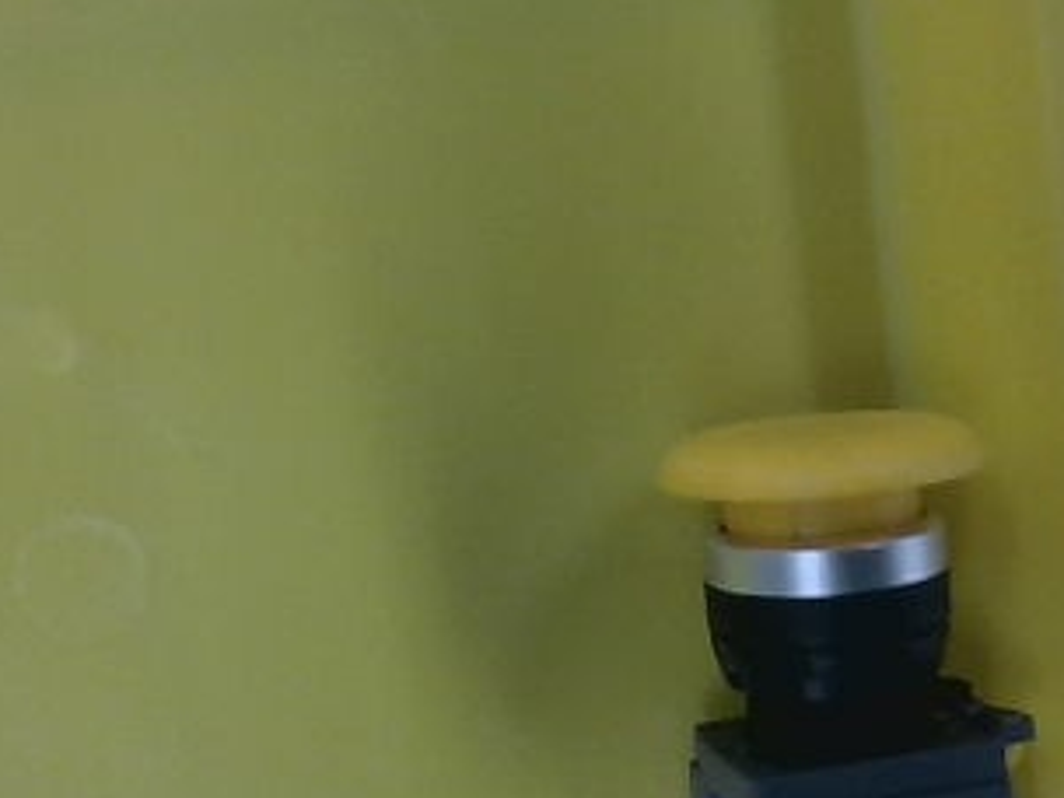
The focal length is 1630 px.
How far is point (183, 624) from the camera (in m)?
0.203
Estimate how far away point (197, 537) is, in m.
0.203
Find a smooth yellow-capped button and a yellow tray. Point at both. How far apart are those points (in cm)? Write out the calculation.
Smooth yellow-capped button: pixel (834, 477), depth ≈ 18.4 cm
Yellow tray: pixel (110, 183), depth ≈ 19.8 cm
Offset across the image ≈ 9.3 cm
Depth offset = 19.8 - 18.4 = 1.4 cm
Distance = sqrt(offset across the image^2 + depth offset^2) = sqrt(9.3^2 + 1.4^2) = 9.4 cm
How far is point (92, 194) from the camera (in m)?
0.198
